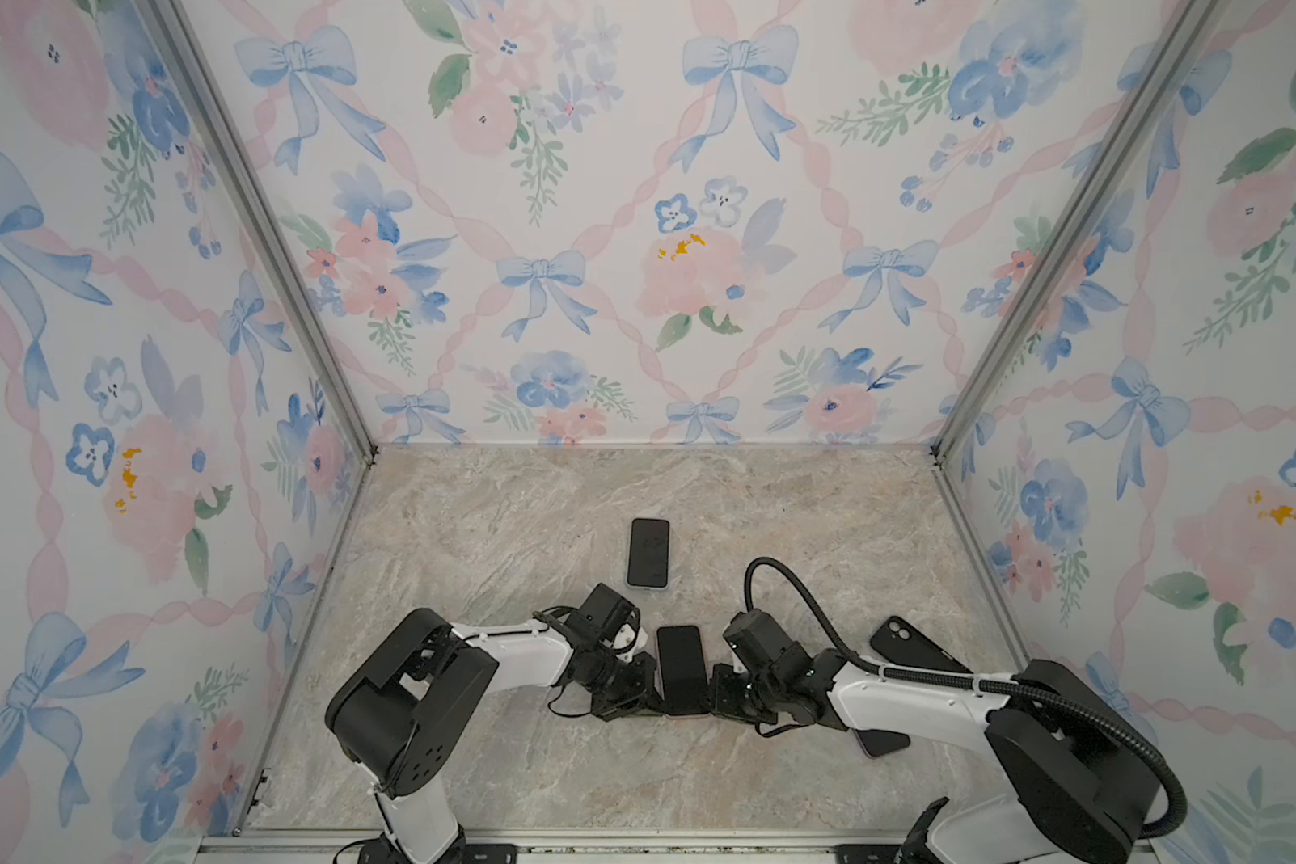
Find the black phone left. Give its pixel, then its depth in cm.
(648, 545), 107.3 cm
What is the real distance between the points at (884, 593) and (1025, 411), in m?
0.400
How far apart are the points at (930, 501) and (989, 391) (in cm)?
22.6
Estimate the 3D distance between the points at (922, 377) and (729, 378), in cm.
36.2
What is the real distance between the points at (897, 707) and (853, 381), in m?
0.748
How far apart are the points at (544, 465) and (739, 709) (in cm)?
62.4
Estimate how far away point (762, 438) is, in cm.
125.9
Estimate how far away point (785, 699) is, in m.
0.684
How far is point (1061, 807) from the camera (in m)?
0.448
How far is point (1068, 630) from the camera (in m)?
0.932
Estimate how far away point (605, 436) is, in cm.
125.6
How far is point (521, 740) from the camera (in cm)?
86.7
